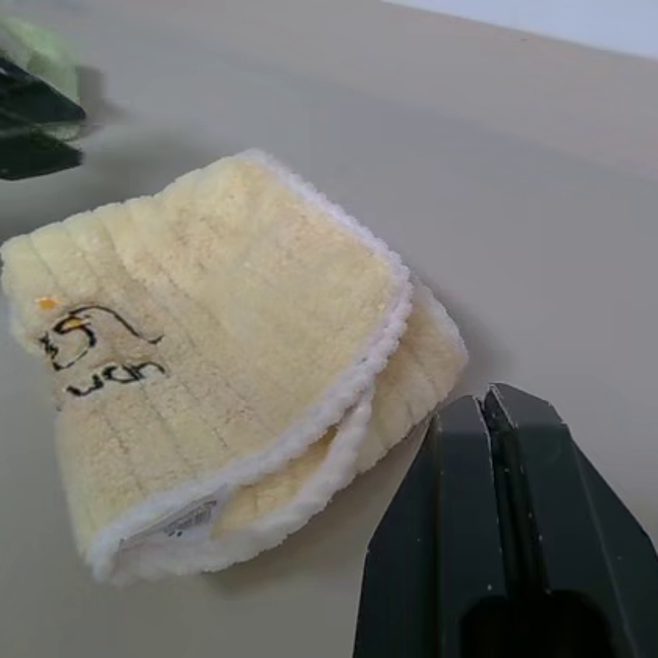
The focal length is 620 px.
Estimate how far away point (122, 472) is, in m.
0.158
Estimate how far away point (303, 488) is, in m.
0.160
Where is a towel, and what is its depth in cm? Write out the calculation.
Pixel: (239, 347)
Endpoints: (57, 426), (424, 287)
Size in the image = √((424 − 57)² + (426 − 287)²) = 392 px
Actual size ≈ 11.9 cm
Distance = focal length × actual size ÷ size in the image = 620 × 11.9 ÷ 392 = 18.8 cm
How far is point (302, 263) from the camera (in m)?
0.212
